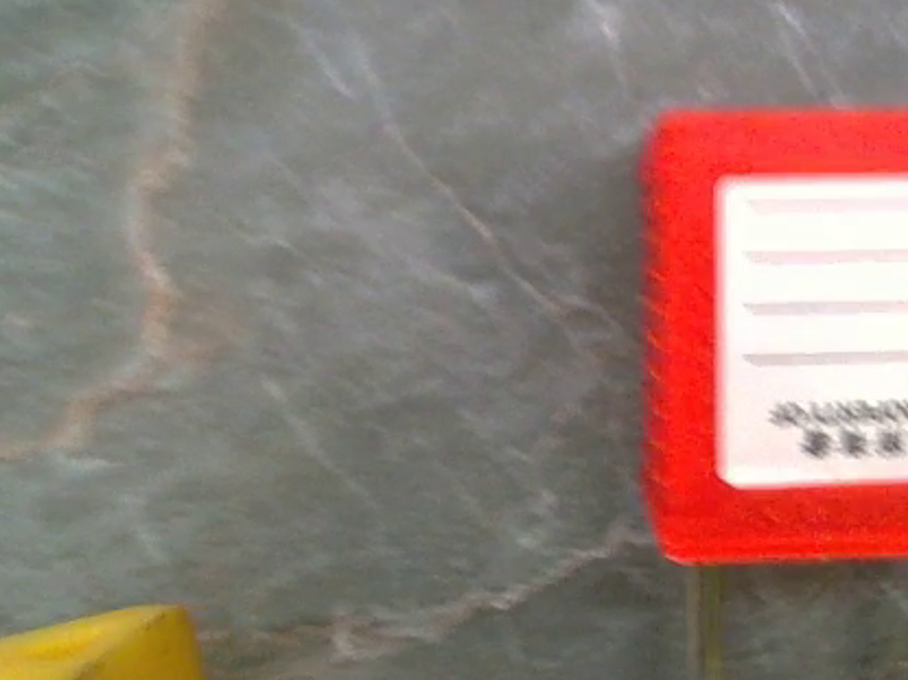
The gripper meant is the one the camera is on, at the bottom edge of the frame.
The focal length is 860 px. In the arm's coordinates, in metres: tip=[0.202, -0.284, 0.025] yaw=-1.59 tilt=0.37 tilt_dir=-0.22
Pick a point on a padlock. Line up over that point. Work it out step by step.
Padlock: pixel (841, 331)
Going straight down, the gripper lands at: (570, 601)
Error right in the picture ~ 0.026 m
Error up in the picture ~ 0.036 m
Picture right, in the arm's axes = (cos(yaw), sin(yaw)) = (cos(-1.59), sin(-1.59)) = (-0.019, -1.000)
Picture up, in the arm's axes = (-sin(yaw), cos(yaw)) = (1.000, -0.019)
Move = error right * picture right + error up * picture up = 0.026 * (-0.019, -1.000) + 0.036 * (1.000, -0.019) = (0.036, -0.027) m
Goal = tip + move = (0.202, -0.284) + (0.036, -0.027) = (0.238, -0.311) m
Distance to move = sqrt(0.036**2 + (-0.027)**2) = 0.045 m
Lined up before moving (within 0.02 m)? 0.045 >= 0.02, so no
